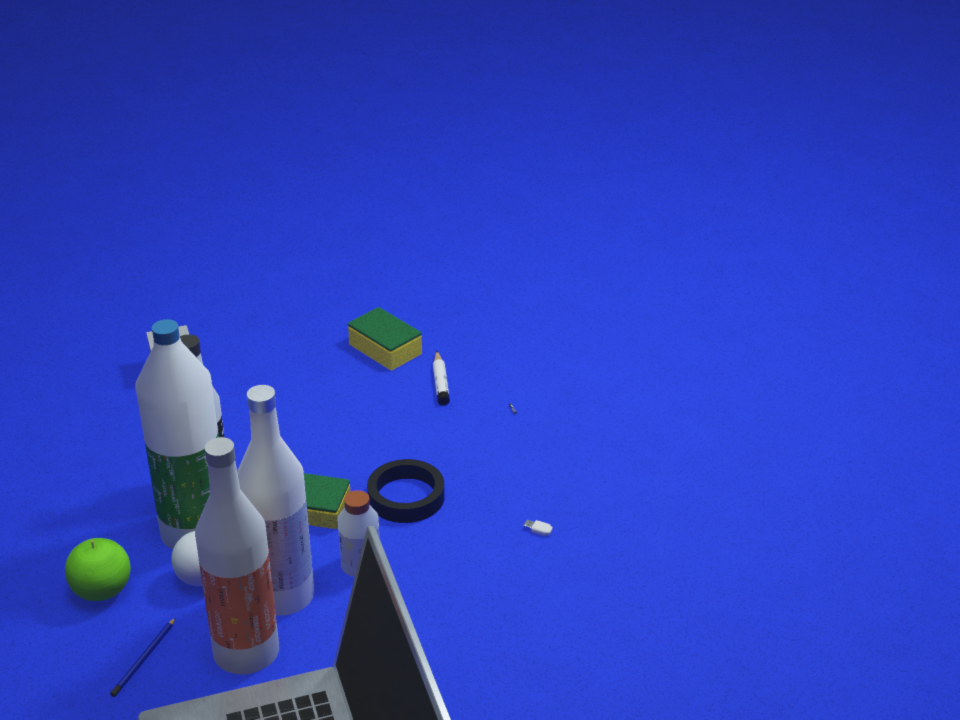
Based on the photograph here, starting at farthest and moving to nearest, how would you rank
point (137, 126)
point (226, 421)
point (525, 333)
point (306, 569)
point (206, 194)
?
point (137, 126) → point (206, 194) → point (525, 333) → point (226, 421) → point (306, 569)

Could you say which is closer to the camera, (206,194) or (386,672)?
(386,672)

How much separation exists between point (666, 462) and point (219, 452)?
69.3cm

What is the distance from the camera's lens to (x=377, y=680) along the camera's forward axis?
60.93 inches

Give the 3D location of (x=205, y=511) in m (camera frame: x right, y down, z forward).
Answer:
(-0.293, 0.162, 1.596)

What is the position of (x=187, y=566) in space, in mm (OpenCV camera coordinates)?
(-347, 245, 1775)

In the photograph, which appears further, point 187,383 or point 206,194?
point 206,194

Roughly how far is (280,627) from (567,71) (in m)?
1.593

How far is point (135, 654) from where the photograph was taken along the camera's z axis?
5.659ft

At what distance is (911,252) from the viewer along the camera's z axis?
8.011ft

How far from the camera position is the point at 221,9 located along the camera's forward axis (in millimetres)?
3276

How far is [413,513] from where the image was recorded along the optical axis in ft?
6.233

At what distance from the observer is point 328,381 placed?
2156 mm

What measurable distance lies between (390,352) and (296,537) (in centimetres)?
49.5

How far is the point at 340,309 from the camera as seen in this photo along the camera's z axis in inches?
90.90

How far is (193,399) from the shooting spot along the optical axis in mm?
1738

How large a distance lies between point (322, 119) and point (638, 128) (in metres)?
0.597

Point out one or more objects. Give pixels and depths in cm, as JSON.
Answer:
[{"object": "USB stick", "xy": [538, 527], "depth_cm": 188.7}, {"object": "sponge", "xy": [385, 338], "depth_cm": 217.3}]
